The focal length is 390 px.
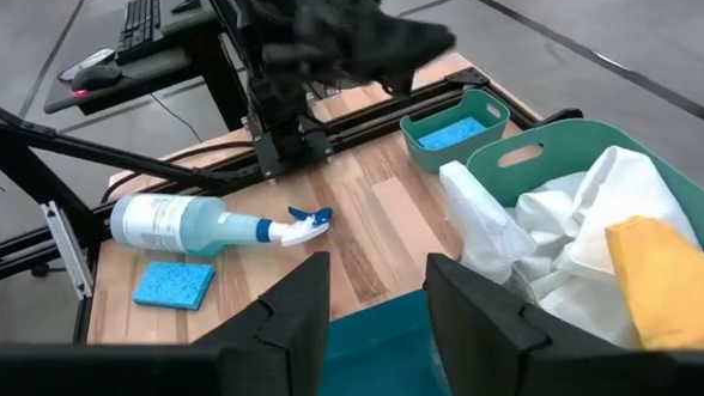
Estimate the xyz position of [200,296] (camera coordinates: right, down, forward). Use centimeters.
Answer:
(-20.7, 13.4, 52.3)

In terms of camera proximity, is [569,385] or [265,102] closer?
[569,385]

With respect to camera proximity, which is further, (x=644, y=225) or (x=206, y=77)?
(x=206, y=77)

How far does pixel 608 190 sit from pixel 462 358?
418 millimetres

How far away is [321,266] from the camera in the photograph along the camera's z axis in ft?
0.305

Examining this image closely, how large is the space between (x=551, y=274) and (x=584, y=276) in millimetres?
36

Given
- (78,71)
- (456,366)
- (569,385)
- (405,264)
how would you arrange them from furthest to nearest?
(78,71), (405,264), (456,366), (569,385)

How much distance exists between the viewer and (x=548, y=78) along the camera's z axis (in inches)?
84.02

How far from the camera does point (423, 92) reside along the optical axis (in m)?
0.739

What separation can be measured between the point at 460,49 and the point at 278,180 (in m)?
2.200

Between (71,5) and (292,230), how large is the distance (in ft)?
16.690

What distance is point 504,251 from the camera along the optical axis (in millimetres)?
219

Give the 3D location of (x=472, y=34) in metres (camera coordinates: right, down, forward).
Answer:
(0.796, -1.086, 2.593)

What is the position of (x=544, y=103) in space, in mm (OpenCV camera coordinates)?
(981, -482, 2004)

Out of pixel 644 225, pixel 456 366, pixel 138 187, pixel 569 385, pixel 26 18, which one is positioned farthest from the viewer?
pixel 26 18

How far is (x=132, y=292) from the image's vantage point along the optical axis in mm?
555

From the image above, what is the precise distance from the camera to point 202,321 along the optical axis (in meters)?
0.506

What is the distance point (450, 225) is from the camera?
544 mm

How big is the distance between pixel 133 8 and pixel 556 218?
1294mm

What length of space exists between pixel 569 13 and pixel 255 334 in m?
3.133

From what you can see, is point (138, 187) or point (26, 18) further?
point (26, 18)

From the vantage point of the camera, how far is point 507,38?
248.4 centimetres

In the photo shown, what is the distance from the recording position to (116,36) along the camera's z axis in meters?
1.043
